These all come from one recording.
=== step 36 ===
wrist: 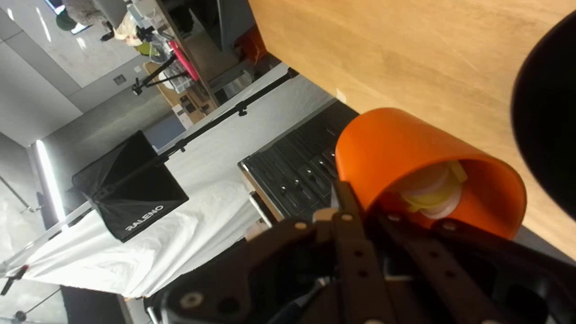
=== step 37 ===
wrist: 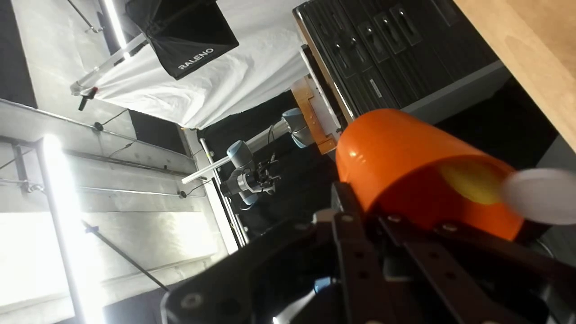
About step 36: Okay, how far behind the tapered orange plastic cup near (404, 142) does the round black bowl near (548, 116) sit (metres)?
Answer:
0.053 m
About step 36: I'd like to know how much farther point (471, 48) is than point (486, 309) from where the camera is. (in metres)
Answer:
0.199 m
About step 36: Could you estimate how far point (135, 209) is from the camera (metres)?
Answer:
1.421 m
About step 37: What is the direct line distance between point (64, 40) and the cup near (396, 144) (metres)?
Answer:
5.266 m
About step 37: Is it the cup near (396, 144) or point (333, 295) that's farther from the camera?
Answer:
The cup near (396, 144)
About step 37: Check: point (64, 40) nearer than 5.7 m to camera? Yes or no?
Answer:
Yes
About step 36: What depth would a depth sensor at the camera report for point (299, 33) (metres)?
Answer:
0.533 m
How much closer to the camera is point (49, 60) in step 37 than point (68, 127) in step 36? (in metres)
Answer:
1.402 m
